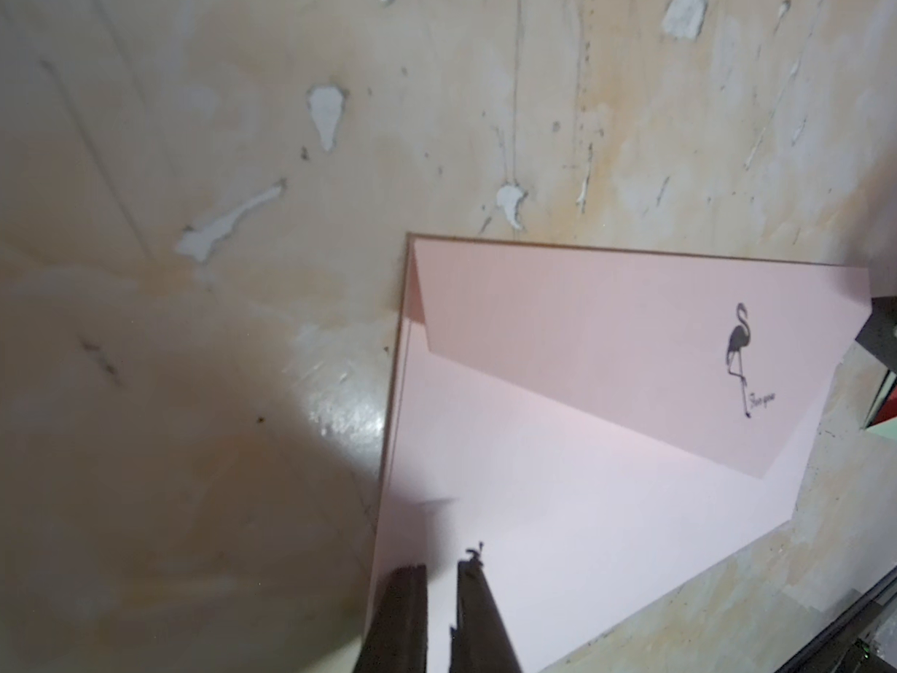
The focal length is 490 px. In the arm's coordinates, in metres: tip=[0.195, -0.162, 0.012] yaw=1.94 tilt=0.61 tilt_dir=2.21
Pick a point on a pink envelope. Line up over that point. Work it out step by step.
Pink envelope: at (611, 387)
Where the gripper would land: (416, 575)
Gap right in the image ≈ 0.055 m
Gap up in the image ≈ 0.026 m
Image right, in the arm's axes = (cos(yaw), sin(yaw)) = (cos(1.94), sin(1.94)) = (-0.361, 0.933)
Image up, in the arm's axes = (-sin(yaw), cos(yaw)) = (-0.933, -0.361)
Move = gap right × image right + gap up × image up = 0.055 × (-0.361, 0.933) + 0.026 × (-0.933, -0.361) = (-0.044, 0.042) m
New position = tip + move = (0.195, -0.162) + (-0.044, 0.042) = (0.151, -0.120) m
Distance to move = √((-0.044)² + 0.042²) = 0.061 m
Lined up before moving (within 0.02 m)? 0.061 ≥ 0.02, so no
